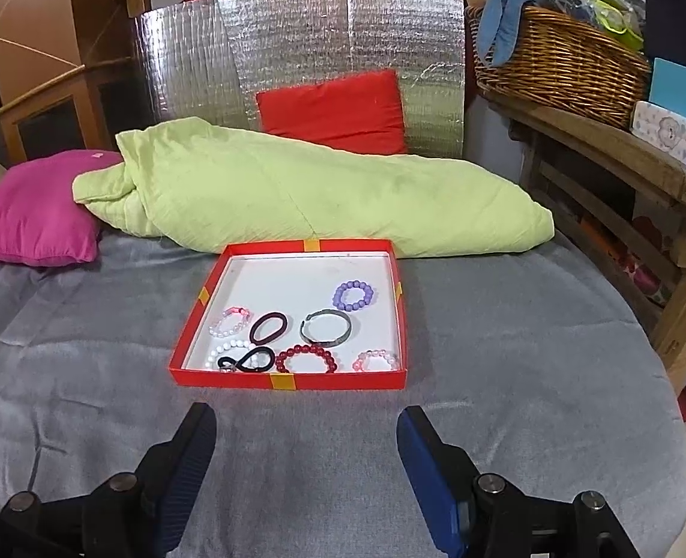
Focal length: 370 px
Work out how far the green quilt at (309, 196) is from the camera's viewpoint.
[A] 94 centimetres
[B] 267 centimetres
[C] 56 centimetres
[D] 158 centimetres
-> C
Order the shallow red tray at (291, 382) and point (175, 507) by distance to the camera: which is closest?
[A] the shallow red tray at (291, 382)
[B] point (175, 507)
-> B
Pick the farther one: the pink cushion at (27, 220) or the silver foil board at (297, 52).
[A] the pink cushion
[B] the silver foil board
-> B
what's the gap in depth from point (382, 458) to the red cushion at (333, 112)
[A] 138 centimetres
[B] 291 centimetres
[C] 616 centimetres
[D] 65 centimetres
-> D
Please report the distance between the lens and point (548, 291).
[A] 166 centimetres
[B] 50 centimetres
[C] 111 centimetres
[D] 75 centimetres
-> B
